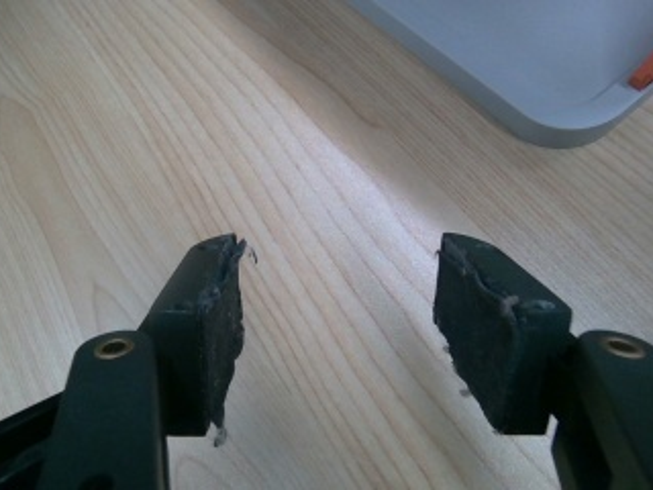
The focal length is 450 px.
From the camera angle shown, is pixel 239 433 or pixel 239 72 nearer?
pixel 239 433

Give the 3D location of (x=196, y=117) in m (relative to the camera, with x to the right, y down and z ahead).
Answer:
(-0.057, -0.056, 0.192)

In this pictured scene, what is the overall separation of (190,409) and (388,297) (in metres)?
0.09

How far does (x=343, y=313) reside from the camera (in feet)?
0.51

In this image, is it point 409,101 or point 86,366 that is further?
point 409,101

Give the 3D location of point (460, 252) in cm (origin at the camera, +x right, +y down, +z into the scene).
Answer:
(2.7, 0.1, 9.2)

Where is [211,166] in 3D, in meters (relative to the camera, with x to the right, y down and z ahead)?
(-0.048, -0.033, 0.183)

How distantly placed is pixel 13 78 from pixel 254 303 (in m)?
0.19

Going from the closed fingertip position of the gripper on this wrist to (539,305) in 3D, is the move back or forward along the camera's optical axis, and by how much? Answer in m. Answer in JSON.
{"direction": "back", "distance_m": 0.041}

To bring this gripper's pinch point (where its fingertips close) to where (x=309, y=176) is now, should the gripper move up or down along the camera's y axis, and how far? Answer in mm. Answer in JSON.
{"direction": "up", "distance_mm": 33}

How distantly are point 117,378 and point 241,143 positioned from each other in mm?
137

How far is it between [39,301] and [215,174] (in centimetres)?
9.0

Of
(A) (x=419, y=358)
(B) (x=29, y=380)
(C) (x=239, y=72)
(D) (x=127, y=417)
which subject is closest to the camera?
(D) (x=127, y=417)

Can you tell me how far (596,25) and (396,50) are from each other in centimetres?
7.1

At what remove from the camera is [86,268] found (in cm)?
17.9

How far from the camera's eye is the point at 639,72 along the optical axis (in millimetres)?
145

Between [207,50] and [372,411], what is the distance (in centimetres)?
17.2

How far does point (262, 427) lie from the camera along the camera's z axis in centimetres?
14.7

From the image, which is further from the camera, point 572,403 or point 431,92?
point 431,92

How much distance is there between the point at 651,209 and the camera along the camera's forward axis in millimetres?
148

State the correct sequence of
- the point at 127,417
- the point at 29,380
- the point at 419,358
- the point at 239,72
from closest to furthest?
the point at 127,417
the point at 419,358
the point at 29,380
the point at 239,72

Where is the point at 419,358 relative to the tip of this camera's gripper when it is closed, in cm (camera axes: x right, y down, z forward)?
(2.7, 3.0, 3.3)

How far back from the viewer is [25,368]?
0.17 metres

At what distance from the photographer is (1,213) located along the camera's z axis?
0.644ft

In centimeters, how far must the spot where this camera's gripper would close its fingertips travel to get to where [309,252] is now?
5.2

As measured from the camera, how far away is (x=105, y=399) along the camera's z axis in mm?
57

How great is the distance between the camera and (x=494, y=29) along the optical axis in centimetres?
16.8
